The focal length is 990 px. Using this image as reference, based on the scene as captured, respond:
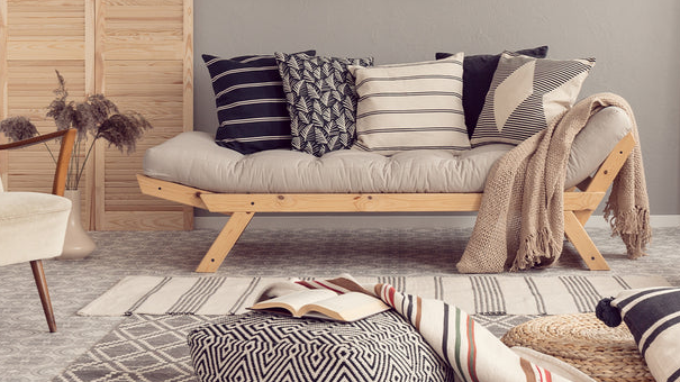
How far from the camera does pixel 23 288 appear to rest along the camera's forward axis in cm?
385

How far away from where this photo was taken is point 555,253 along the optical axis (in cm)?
395

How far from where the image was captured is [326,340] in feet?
7.08

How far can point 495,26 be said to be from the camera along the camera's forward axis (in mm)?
5086

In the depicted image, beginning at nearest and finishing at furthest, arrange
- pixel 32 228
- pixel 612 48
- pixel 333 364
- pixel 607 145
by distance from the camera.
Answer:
pixel 333 364, pixel 32 228, pixel 607 145, pixel 612 48

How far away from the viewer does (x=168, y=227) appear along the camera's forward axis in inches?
206

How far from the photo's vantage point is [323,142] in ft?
14.5

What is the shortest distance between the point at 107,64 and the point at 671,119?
116 inches

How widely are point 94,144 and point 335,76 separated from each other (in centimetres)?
143

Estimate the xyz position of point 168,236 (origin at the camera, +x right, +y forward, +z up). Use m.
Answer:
(-0.86, 5.08, -0.23)

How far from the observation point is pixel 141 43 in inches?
205

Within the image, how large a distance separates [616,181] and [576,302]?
3.23ft

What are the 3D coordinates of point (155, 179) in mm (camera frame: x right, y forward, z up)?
(-771, 4235, 50)

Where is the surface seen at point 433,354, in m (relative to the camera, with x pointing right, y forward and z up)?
(0.22, 2.29, -0.38)

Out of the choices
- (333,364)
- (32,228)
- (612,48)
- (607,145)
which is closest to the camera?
(333,364)

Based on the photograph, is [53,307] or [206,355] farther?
[53,307]

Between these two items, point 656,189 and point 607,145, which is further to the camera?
point 656,189

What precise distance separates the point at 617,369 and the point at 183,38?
3.47 m

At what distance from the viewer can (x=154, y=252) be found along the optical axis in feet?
15.2

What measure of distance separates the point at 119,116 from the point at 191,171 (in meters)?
0.61

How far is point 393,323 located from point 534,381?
0.35 metres

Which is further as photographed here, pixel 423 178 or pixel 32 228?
pixel 423 178

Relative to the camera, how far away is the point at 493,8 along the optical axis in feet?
16.7
